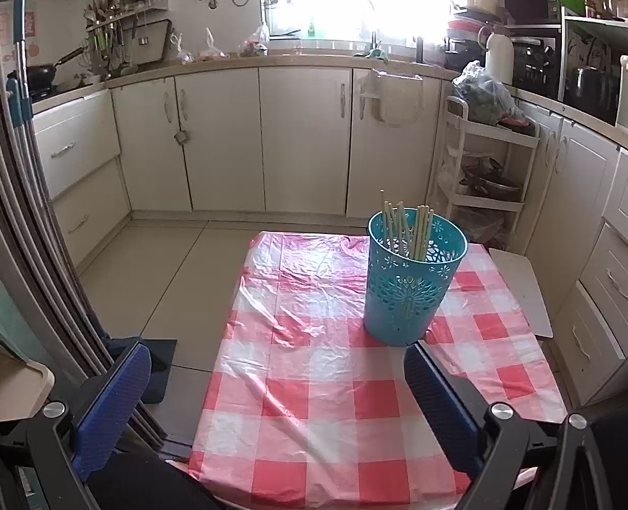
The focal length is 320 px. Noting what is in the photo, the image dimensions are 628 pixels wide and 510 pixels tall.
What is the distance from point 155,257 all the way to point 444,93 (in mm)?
1429

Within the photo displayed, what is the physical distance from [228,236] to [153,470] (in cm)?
127.8

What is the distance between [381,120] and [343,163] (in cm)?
26.5

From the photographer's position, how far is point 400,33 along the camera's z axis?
4.623ft

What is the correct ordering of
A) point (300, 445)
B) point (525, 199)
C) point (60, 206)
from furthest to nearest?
point (525, 199) → point (60, 206) → point (300, 445)

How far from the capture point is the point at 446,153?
1.155 m

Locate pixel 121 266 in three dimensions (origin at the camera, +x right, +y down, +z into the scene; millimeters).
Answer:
(-841, 49, 1203)

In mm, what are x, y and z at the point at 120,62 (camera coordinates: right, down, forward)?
(-1069, -1118, 1301)

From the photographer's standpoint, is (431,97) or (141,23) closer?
(431,97)

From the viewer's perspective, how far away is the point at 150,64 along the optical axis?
1.344 metres

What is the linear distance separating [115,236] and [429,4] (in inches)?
84.86

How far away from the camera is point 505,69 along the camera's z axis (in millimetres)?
1029

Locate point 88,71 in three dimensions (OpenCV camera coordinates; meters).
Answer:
(-1.305, -1.118, 1.281)

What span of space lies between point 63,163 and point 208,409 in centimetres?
111.6

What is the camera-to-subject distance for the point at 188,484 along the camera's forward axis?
8.11 inches

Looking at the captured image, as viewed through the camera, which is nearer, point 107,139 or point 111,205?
point 107,139

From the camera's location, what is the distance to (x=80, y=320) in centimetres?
38.6

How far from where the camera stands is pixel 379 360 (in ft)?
1.344

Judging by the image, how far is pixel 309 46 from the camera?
147.6cm

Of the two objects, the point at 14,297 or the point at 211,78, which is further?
the point at 211,78

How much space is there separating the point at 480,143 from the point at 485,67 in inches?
15.62

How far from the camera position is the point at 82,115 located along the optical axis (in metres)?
0.926

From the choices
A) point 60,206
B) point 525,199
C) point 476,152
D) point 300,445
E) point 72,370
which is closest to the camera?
point 300,445
